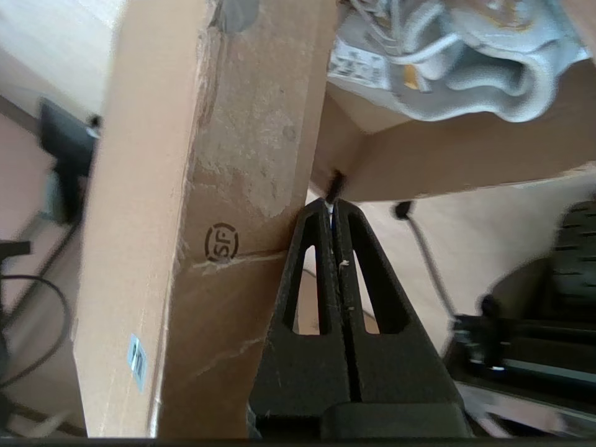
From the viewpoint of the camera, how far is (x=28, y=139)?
1.07 meters

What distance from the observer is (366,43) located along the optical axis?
0.27 m

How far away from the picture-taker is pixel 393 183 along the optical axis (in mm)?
384

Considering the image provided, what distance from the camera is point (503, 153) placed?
0.998ft

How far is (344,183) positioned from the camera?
0.45 meters

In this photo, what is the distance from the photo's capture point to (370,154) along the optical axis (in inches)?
17.14

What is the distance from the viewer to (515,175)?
286mm
